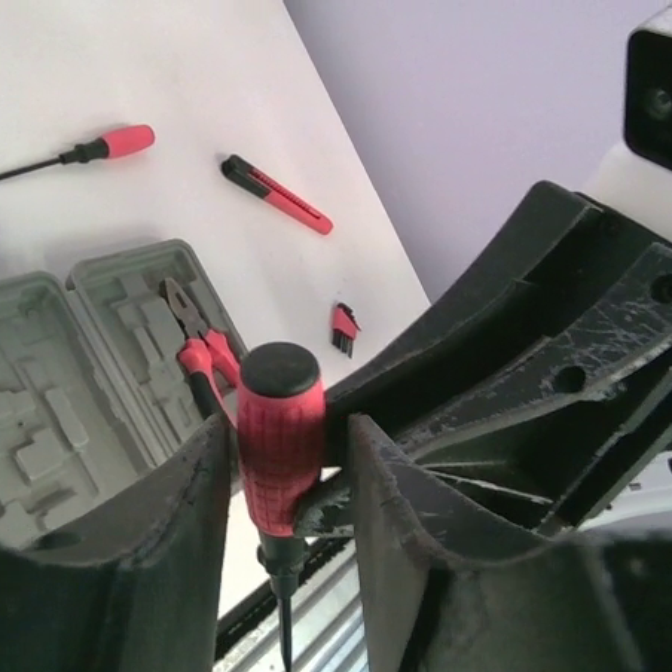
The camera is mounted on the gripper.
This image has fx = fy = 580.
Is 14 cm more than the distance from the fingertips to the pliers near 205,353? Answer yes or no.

No

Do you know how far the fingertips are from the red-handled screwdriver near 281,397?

2.4 cm

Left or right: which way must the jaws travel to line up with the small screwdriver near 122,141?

Left

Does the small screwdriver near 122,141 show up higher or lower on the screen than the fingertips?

Higher

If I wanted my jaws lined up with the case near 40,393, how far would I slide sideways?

16.1 cm to the left

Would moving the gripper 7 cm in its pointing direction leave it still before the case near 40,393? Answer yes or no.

Yes

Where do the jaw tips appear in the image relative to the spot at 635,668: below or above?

Above

